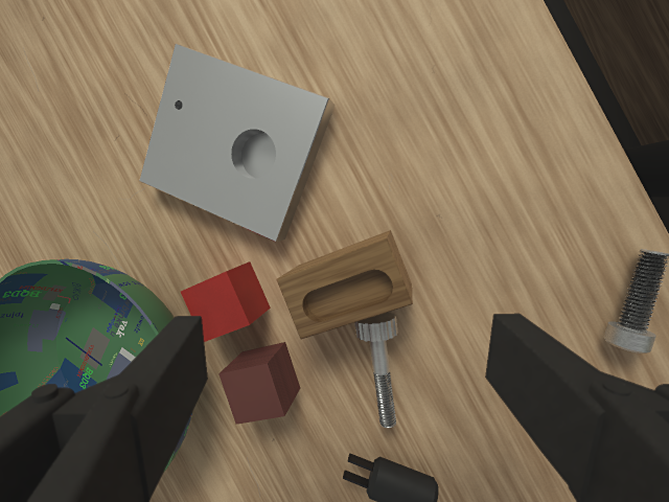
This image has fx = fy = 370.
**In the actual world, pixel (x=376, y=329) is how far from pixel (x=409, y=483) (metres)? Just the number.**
0.10

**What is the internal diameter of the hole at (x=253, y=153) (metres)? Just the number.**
0.03

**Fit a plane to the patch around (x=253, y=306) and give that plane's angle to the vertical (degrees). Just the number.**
0

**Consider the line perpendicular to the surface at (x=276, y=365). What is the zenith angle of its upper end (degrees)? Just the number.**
90

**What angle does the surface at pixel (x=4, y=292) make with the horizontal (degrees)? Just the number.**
82

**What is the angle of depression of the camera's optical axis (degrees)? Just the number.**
76

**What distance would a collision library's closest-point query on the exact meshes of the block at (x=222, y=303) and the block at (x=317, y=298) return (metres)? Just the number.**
0.03

